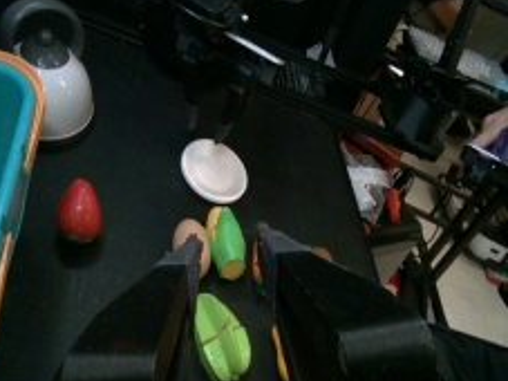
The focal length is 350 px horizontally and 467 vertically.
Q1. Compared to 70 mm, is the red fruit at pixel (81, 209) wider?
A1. No.

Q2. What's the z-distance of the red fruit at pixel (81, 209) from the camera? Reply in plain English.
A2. The camera is 358 mm from the red fruit at pixel (81, 209).

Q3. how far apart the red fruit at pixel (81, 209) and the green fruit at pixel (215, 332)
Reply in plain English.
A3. About 165 mm, straight-line.

